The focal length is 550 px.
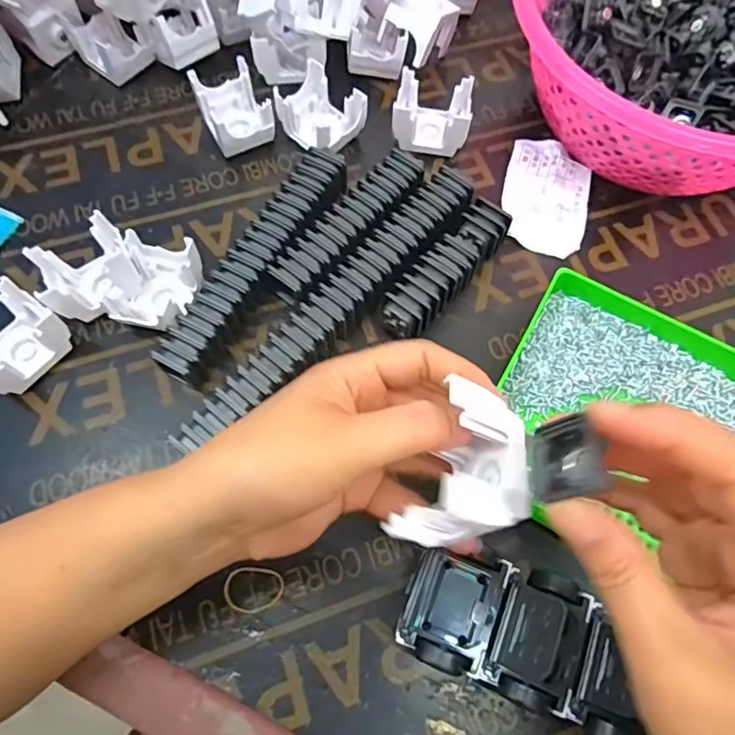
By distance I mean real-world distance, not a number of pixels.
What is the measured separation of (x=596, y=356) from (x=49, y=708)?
3.668 ft

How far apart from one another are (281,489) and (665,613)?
0.13 m

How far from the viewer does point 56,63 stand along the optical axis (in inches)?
18.20

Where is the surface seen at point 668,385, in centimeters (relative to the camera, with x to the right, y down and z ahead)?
(18.9, 1.1, 33.9)

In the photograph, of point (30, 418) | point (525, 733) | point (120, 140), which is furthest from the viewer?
point (120, 140)

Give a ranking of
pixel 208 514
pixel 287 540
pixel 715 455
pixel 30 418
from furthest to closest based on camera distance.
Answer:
pixel 30 418
pixel 287 540
pixel 208 514
pixel 715 455

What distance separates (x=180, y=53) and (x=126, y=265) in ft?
0.63

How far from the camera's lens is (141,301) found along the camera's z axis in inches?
14.72

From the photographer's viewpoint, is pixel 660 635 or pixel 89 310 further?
pixel 89 310

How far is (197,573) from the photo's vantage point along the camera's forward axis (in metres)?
0.23

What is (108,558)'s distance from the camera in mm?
210

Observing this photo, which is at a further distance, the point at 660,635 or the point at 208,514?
the point at 208,514

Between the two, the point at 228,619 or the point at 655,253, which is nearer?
the point at 228,619

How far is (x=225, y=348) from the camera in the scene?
0.36 m

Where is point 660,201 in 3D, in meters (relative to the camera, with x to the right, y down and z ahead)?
(0.223, -0.127, 0.418)

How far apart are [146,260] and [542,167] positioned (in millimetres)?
293

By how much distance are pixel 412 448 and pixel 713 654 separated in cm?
11.2

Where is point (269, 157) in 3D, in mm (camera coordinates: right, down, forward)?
(-75, -161, 428)

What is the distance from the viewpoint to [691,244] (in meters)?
0.40

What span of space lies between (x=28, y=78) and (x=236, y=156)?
0.628ft

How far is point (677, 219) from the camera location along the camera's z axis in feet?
1.35

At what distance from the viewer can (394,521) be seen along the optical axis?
0.22 metres

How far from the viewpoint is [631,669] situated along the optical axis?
163mm
